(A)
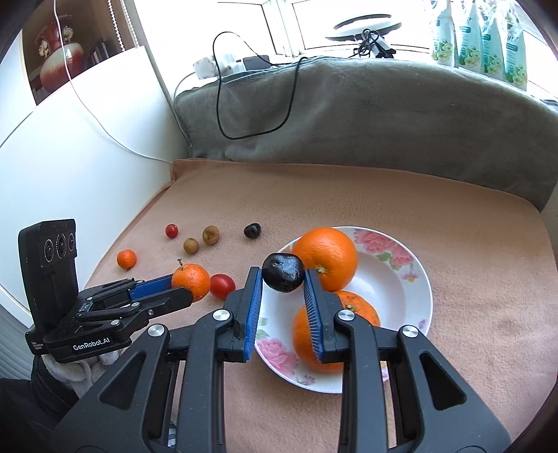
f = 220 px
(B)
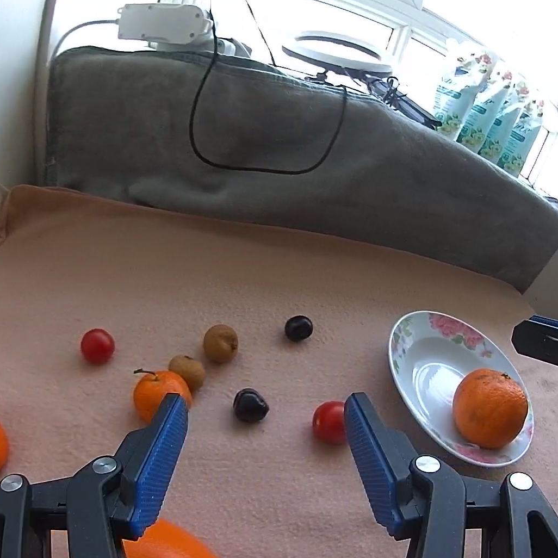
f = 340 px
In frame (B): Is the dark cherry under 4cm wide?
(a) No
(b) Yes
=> (b) Yes
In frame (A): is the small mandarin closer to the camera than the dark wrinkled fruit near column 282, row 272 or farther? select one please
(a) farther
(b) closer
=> (a) farther
